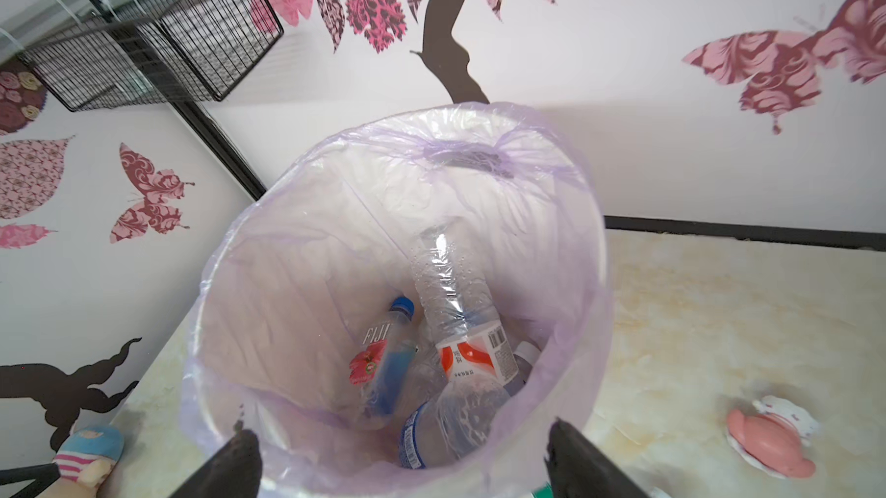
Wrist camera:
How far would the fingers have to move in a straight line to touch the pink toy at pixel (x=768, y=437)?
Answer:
39.9cm.
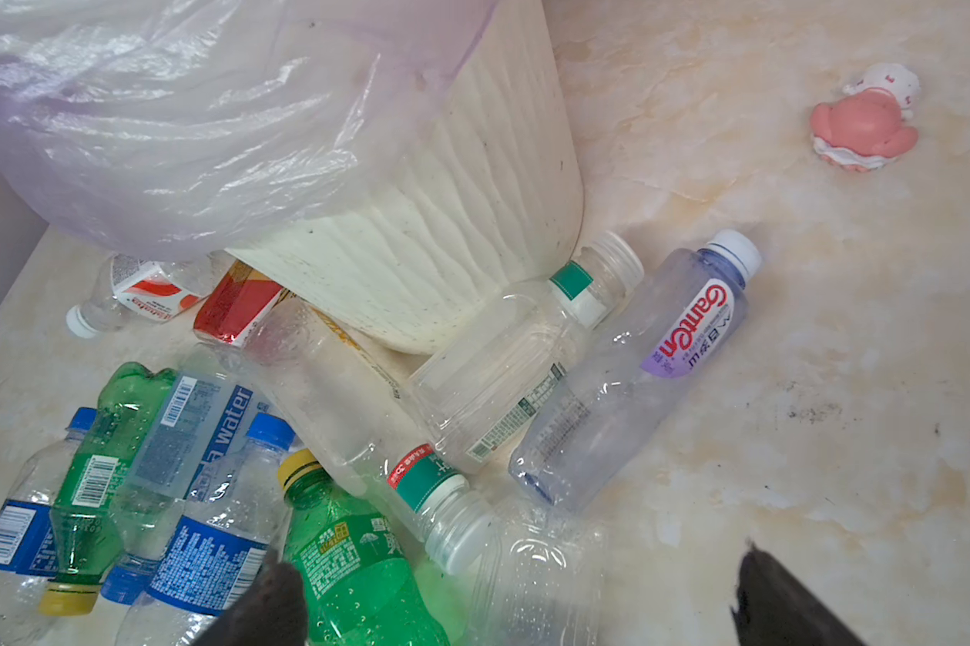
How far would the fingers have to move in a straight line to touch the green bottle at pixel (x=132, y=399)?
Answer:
43.2cm.
